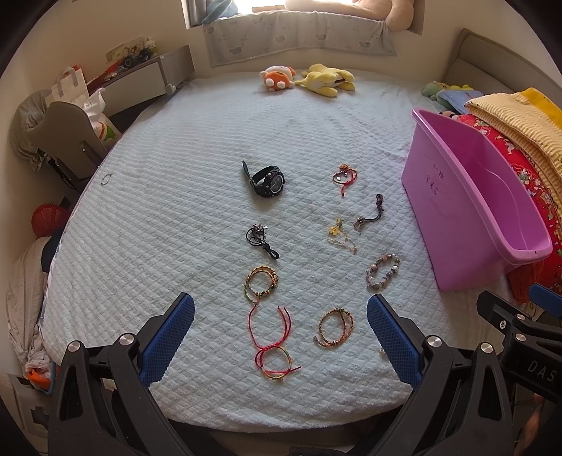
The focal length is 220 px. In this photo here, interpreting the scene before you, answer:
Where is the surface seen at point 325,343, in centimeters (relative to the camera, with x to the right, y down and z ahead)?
(6.5, 16.1, 28.6)

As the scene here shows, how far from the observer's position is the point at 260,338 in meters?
0.293

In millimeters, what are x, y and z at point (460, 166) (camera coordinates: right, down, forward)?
(263, -101, 223)

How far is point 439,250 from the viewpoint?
308 mm

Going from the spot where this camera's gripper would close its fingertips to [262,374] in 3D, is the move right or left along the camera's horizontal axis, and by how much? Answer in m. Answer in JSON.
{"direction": "left", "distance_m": 0.027}

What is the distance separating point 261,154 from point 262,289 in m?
0.350

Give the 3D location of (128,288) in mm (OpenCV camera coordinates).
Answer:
(-301, 107, 336)

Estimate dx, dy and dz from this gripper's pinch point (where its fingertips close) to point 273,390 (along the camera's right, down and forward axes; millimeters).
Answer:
(-10, 187, 118)

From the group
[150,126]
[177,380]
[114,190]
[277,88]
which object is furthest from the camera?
[277,88]

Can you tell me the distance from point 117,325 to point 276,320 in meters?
0.307

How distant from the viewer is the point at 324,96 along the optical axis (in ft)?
2.420

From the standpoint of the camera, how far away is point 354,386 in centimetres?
24.4

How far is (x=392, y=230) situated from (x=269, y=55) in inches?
48.66

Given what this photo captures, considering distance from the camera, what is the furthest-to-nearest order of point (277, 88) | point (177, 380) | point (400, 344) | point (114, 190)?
point (277, 88)
point (114, 190)
point (177, 380)
point (400, 344)

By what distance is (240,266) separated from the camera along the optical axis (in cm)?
36.1

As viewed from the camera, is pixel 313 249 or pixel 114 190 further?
pixel 114 190

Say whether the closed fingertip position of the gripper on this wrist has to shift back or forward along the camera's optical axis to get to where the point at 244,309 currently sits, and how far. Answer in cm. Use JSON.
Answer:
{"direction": "forward", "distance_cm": 18.8}

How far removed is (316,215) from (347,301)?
0.568 ft

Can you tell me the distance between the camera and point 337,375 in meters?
0.255

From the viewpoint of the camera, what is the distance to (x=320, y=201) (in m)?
0.429

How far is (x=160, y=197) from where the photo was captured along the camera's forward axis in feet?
1.518

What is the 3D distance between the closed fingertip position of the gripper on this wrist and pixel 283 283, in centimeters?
21.6

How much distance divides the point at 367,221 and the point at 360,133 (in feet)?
1.146

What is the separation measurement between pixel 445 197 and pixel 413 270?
145 millimetres

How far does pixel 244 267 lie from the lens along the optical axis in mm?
359

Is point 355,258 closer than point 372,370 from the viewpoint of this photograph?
No

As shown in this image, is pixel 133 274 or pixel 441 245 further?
pixel 133 274
